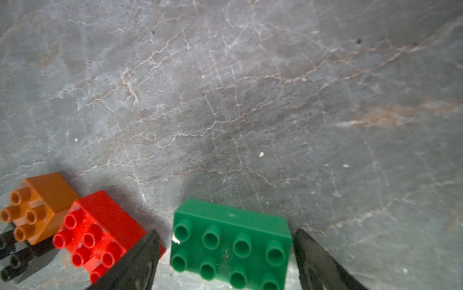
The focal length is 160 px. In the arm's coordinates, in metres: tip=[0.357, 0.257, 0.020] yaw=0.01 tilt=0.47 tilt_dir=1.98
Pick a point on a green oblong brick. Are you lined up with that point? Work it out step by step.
Green oblong brick: at (230, 246)
Going straight down, the gripper lands at: (227, 237)
Offset right in the image: about 0.004 m
Offset up in the image: about 0.002 m
Image right, in the arm's axes = (cos(yaw), sin(yaw)) = (cos(0.01), sin(0.01)) = (1.000, 0.010)
Image up, in the arm's axes = (-sin(yaw), cos(yaw)) = (-0.010, 1.000)
Move = offset right * image right + offset up * image up = 0.004 * (1.000, 0.010) + 0.002 * (-0.010, 1.000) = (0.004, 0.002) m
New position = tip + move = (0.357, 0.257) + (0.004, 0.002) = (0.361, 0.259) m
Distance to move = sqrt(0.004^2 + 0.002^2) = 0.004 m
Lined up (within 0.02 m)? 0.004 < 0.02, so yes
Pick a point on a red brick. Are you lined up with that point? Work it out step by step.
Red brick: at (95, 238)
Going straight down, the gripper lands at: (227, 237)
Offset right in the image: about -0.080 m
Offset up in the image: about -0.003 m
Image right, in the arm's axes = (cos(yaw), sin(yaw)) = (cos(0.01), sin(0.01)) = (1.000, 0.010)
Image up, in the arm's axes = (-sin(yaw), cos(yaw)) = (-0.010, 1.000)
Move = offset right * image right + offset up * image up = -0.080 * (1.000, 0.010) + (-0.003) * (-0.010, 1.000) = (-0.080, -0.004) m
New position = tip + move = (0.357, 0.257) + (-0.080, -0.004) = (0.277, 0.253) m
Distance to move = sqrt((-0.080)^2 + (-0.004)^2) = 0.080 m
Lined up (within 0.02 m)? 0.080 >= 0.02, so no
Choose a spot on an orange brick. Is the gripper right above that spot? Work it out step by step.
Orange brick: at (42, 201)
Going straight down, the gripper lands at: (227, 237)
Offset right in the image: about -0.124 m
Offset up in the image: about 0.014 m
Image right, in the arm's axes = (cos(yaw), sin(yaw)) = (cos(0.01), sin(0.01)) = (1.000, 0.010)
Image up, in the arm's axes = (-sin(yaw), cos(yaw)) = (-0.010, 1.000)
Move = offset right * image right + offset up * image up = -0.124 * (1.000, 0.010) + 0.014 * (-0.010, 1.000) = (-0.124, 0.013) m
New position = tip + move = (0.357, 0.257) + (-0.124, 0.013) = (0.233, 0.270) m
Distance to move = sqrt((-0.124)^2 + 0.013^2) = 0.125 m
Lined up (within 0.02 m)? 0.125 >= 0.02, so no
